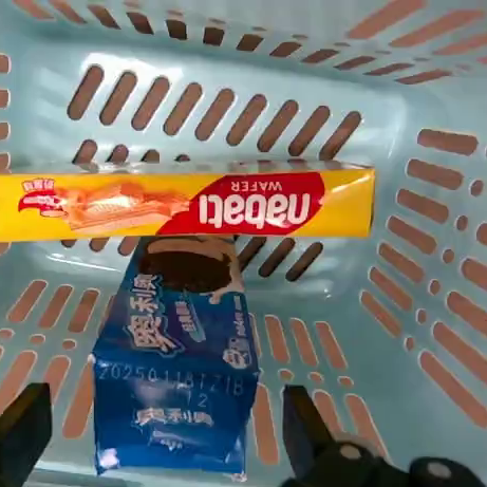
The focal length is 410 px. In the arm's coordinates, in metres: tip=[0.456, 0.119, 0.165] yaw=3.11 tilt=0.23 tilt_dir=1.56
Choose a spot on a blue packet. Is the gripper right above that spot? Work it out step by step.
Blue packet: at (173, 381)
Going straight down, the gripper lands at: (169, 392)
Offset right in the image ≈ 0.003 m
Offset up in the image ≈ 0.012 m
Image right, in the arm's axes = (cos(yaw), sin(yaw)) = (cos(3.11), sin(3.11)) = (-1.000, 0.032)
Image up, in the arm's axes = (-sin(yaw), cos(yaw)) = (-0.032, -1.000)
Move = offset right · image right + offset up · image up = 0.003 · (-1.000, 0.032) + 0.012 · (-0.032, -1.000) = (-0.003, -0.012) m
Target = tip + move = (0.456, 0.119) + (-0.003, -0.012) = (0.453, 0.107) m
Distance to move = √((-0.003)² + (-0.012)²) = 0.012 m
Lined up (within 0.02 m)? 0.012 < 0.02, so yes
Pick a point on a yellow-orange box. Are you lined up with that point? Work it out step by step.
Yellow-orange box: at (173, 204)
Going straight down, the gripper lands at: (169, 392)
Offset right in the image ≈ -0.001 m
Offset up in the image ≈ 0.058 m
Image right, in the arm's axes = (cos(yaw), sin(yaw)) = (cos(3.11), sin(3.11)) = (-1.000, 0.032)
Image up, in the arm's axes = (-sin(yaw), cos(yaw)) = (-0.032, -1.000)
Move = offset right · image right + offset up · image up = -0.001 · (-1.000, 0.032) + 0.058 · (-0.032, -1.000) = (-0.001, -0.058) m
Target = tip + move = (0.456, 0.119) + (-0.001, -0.058) = (0.455, 0.061) m
Distance to move = √((-0.001)² + (-0.058)²) = 0.058 m
Lined up (within 0.02 m)? 0.058 ≥ 0.02, so no
